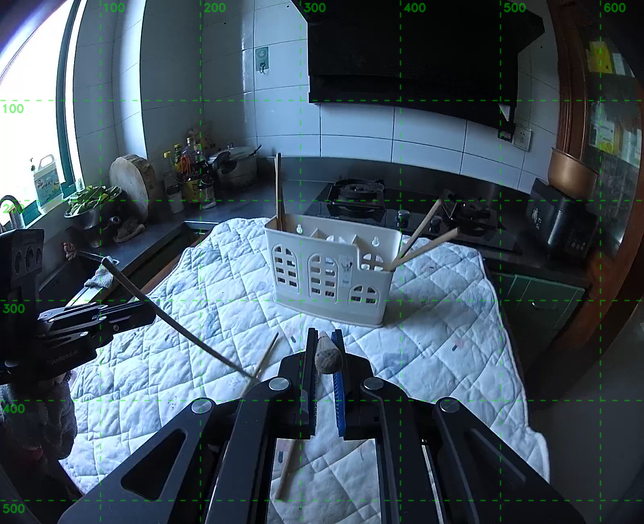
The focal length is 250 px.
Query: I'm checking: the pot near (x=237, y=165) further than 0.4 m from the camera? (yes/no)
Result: Yes.
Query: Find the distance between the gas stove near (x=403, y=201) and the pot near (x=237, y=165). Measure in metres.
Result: 0.716 m.
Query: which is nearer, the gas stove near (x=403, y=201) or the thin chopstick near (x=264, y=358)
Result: The thin chopstick.
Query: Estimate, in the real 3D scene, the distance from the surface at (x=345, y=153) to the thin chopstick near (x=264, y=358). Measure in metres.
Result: 0.994 m.
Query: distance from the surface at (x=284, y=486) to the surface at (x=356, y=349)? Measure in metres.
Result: 0.218 m.
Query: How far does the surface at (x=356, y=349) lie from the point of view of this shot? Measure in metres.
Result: 0.350 m.
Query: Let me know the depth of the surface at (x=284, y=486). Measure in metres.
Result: 0.191 m.
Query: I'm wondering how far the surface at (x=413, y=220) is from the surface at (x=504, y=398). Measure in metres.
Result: 0.634 m.
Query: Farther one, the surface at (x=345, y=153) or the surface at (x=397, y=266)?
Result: The surface at (x=345, y=153).
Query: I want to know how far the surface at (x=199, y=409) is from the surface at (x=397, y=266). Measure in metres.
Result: 0.286 m.
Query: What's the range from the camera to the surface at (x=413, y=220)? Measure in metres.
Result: 0.772 m.
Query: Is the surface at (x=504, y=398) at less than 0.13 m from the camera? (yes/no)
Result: No.
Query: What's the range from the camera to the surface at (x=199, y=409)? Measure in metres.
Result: 0.062 m.
